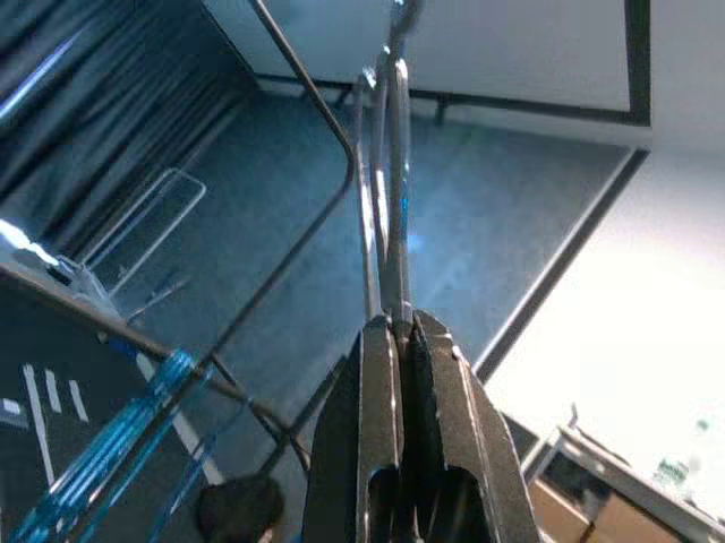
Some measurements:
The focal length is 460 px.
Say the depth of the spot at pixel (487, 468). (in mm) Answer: 66 mm
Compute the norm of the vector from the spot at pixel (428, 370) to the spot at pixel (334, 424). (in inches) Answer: 0.7 in
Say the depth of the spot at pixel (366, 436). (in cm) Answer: 6.9 cm
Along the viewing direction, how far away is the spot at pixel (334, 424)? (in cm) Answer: 7.5 cm
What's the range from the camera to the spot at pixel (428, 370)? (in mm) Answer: 79 mm
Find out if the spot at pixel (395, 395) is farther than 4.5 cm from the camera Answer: yes
